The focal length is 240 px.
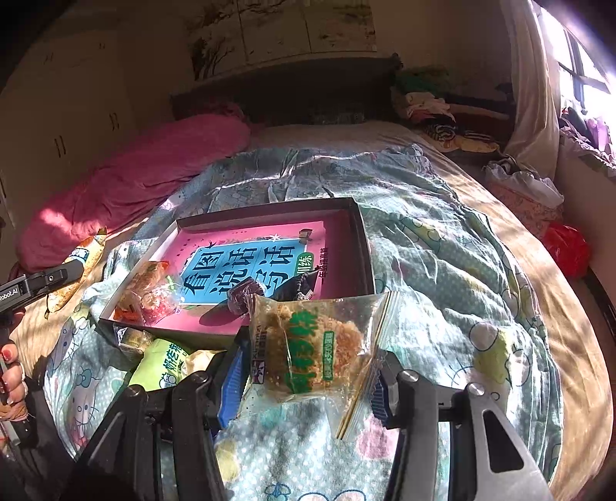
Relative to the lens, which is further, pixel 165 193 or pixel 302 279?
pixel 165 193

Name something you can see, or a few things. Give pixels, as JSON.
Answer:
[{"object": "shallow box", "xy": [362, 239]}, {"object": "clear-wrapped crumbly cake", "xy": [312, 343]}]

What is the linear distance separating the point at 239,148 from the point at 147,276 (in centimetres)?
90.6

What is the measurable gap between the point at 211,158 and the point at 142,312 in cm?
78.7

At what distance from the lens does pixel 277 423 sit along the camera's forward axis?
0.147m

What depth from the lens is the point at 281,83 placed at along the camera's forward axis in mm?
1572

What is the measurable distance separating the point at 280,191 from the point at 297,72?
1.849 m

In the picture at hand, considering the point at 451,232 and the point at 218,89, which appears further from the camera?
the point at 218,89

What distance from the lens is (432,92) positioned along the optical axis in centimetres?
109.9

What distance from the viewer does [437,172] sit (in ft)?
1.642

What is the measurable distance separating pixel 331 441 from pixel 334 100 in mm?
2085

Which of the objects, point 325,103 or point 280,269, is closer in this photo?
point 280,269

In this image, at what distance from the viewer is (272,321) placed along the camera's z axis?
0.105 metres

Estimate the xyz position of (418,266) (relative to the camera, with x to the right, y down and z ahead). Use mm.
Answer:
(119, -4, 231)

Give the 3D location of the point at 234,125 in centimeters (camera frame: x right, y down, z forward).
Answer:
(-32.7, -65.7, 90.2)

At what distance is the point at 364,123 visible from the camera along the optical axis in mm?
1353

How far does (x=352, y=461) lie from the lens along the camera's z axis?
115 mm

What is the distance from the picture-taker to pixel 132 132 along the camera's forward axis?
1805mm
